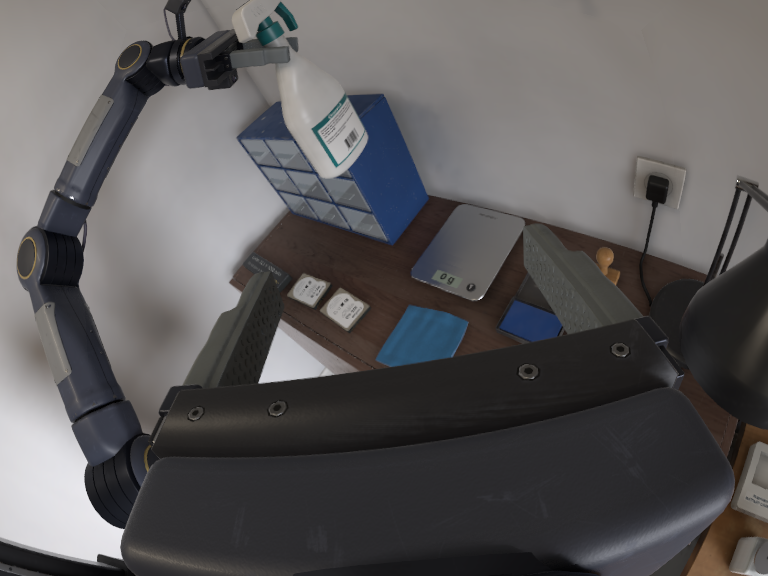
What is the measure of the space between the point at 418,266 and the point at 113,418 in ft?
1.999

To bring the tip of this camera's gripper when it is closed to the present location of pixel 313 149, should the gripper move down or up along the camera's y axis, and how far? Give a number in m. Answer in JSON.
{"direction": "up", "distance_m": 0.174}

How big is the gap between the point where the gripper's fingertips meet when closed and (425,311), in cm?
56.5

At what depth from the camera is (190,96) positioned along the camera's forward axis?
831 millimetres

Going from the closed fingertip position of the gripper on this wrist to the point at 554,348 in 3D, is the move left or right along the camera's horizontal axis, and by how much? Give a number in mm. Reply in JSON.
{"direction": "right", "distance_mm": 28}

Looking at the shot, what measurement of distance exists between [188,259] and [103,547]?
3.902ft

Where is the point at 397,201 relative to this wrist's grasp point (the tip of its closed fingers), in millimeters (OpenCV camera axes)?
(23, -182, 663)

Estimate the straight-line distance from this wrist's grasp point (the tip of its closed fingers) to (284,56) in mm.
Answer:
371

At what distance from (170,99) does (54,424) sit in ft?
3.188

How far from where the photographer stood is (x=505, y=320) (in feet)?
2.086

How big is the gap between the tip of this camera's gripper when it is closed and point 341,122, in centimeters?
38.9

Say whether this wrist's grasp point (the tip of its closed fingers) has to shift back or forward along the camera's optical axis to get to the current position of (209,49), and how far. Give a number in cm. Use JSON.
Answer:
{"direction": "forward", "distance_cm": 19.9}

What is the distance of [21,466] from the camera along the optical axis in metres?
0.676

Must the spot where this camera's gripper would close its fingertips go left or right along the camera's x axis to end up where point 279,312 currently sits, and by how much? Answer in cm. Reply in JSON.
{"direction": "left", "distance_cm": 5.3}

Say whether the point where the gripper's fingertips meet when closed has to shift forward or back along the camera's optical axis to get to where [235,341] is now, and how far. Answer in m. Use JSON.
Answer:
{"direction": "back", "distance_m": 0.043}

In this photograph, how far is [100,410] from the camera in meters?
0.355

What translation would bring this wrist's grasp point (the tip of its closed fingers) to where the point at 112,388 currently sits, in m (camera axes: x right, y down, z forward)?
(-0.352, 0.137, 0.224)

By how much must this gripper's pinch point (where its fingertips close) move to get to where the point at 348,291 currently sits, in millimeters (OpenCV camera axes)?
(-85, 17, 672)

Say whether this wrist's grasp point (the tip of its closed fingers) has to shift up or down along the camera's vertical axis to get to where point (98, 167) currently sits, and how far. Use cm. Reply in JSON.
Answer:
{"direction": "up", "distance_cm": 15.5}

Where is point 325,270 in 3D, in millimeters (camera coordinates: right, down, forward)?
(-140, -42, 904)
